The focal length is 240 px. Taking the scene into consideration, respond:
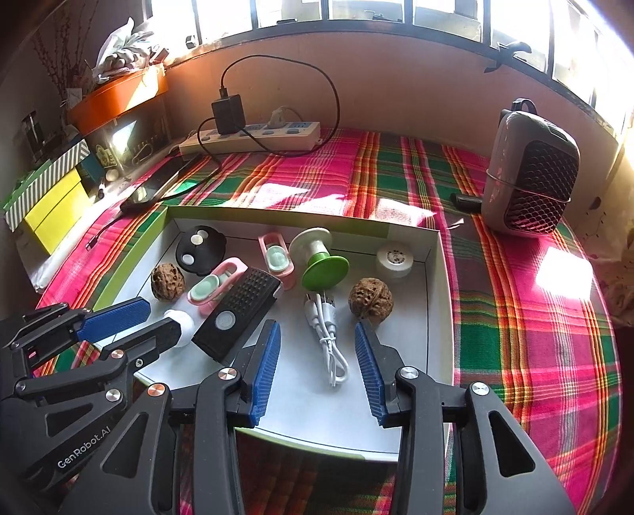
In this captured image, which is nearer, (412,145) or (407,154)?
(407,154)

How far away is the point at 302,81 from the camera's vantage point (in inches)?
13.92

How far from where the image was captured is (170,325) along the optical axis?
122 mm

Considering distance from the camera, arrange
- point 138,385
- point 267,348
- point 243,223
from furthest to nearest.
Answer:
point 243,223
point 138,385
point 267,348

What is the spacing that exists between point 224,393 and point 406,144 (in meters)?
0.419

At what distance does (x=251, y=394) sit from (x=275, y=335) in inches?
1.58

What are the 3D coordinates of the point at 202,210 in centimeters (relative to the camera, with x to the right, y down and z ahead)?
(-10.0, -4.9, 19.6)

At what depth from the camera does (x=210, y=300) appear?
15.2 centimetres

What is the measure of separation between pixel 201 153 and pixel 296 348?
37.8 centimetres

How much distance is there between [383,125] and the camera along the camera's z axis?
383mm

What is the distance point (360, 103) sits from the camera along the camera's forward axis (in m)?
0.364

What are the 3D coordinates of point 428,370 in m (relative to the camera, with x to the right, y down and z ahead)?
(0.070, 0.065, 0.129)

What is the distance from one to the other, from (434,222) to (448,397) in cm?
18.9

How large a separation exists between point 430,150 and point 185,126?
543 millimetres

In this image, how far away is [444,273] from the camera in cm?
13.7

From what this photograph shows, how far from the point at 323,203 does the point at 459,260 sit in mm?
143

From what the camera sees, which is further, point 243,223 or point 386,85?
point 386,85

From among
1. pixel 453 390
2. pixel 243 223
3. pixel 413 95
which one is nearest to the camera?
pixel 453 390

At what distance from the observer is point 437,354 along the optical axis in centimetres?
12.3

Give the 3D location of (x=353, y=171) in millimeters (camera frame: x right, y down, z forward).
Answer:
(48, -118, 289)

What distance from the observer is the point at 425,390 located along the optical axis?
67 millimetres

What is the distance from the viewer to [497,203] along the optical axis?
18.3 centimetres

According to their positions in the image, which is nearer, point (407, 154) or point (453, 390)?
point (453, 390)
